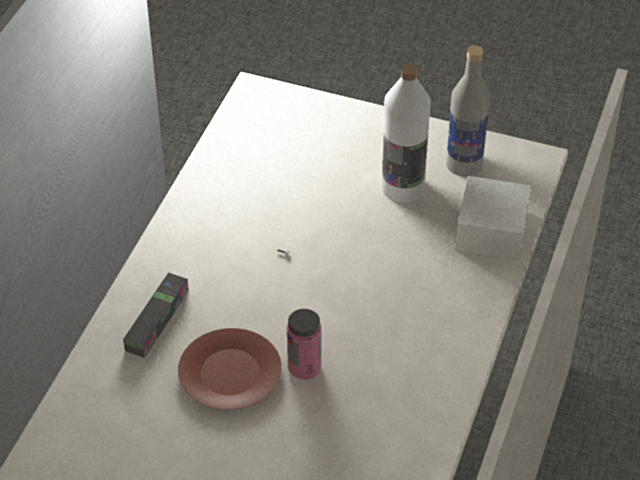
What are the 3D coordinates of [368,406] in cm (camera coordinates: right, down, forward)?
(8.6, 29.6, 265.0)

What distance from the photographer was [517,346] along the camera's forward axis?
364.9cm

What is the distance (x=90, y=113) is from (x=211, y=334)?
0.628m

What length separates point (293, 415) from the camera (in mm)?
2637

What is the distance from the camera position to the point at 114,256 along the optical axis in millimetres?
3435

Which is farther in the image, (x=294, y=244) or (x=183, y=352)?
(x=294, y=244)

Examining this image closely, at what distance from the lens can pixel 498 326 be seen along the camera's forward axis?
2776mm

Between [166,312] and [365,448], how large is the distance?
461mm

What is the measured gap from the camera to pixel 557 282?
8.406 feet

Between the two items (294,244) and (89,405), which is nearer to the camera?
(89,405)

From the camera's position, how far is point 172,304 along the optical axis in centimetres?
277.6

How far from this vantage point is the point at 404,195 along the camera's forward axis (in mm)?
2983

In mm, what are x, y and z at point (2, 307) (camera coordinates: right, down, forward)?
(-623, 132, 2928)

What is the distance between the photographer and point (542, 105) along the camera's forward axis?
13.952 ft

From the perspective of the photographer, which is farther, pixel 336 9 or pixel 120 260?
pixel 336 9

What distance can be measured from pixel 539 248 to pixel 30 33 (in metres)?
1.625

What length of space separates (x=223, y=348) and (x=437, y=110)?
66.39 inches
